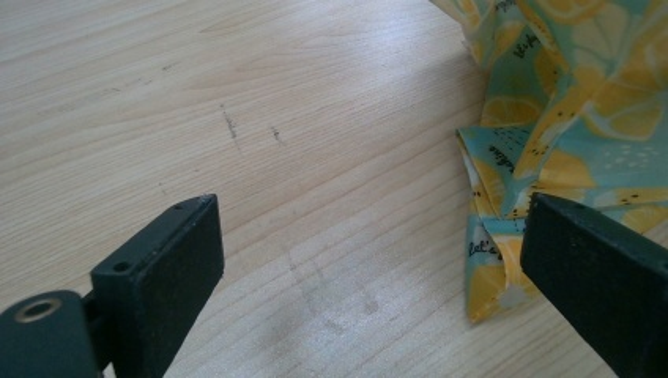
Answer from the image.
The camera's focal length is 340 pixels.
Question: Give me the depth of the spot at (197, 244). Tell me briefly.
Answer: Along the camera's viewing axis, the spot at (197, 244) is 7.9 cm out.

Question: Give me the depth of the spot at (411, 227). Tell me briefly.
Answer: Along the camera's viewing axis, the spot at (411, 227) is 15.1 cm out.

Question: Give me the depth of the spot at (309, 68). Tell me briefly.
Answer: Along the camera's viewing axis, the spot at (309, 68) is 21.3 cm out.

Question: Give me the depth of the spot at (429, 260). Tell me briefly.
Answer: Along the camera's viewing axis, the spot at (429, 260) is 14.2 cm out.

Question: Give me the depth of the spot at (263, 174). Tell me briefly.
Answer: Along the camera's viewing axis, the spot at (263, 174) is 17.2 cm out.

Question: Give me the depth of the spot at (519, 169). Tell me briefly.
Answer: Along the camera's viewing axis, the spot at (519, 169) is 14.2 cm out.

